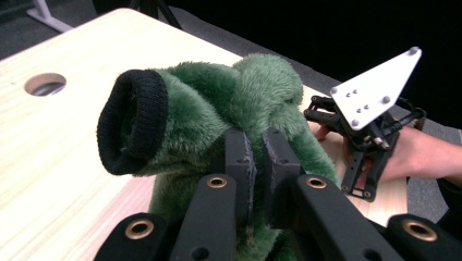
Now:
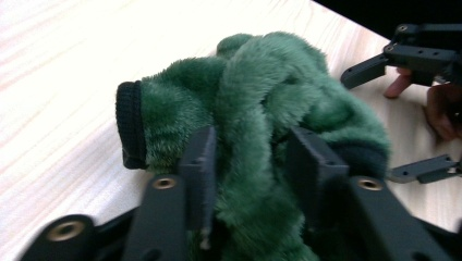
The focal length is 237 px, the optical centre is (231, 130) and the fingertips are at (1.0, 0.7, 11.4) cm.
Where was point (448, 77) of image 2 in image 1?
[339, 131]
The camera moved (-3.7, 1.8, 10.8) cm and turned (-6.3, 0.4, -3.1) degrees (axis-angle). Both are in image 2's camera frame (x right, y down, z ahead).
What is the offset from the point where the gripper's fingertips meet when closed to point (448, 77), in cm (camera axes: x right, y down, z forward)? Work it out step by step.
Match in image 1: (339, 131)
Lens distortion: small
Without the rotation = (339, 131) rotated by (6.3, -0.4, 3.1) degrees = (338, 111)
Parallax in x = 338 − 448 = -110 px
Pixels from centre = 338 − 231 = 107 px
Depth = (focal length × move right − pixels from centre × move ahead) / parallax = (237 × (-3.7) − 107 × 10.8) / (-110) = (-876.9 − 1155.6) / (-110) = -2032.5 / (-110) = 18.5 cm
Right of the camera ≈ 17.1 cm
Down from the camera ≈ -4.2 cm
Offset = (right, down, depth) − fingertips = (17.1, -4.2, 18.5) − (1.0, 0.7, 11.4) = (16.1, -4.9, 7.1) cm
If I closed now, would that point be between the fingertips? no
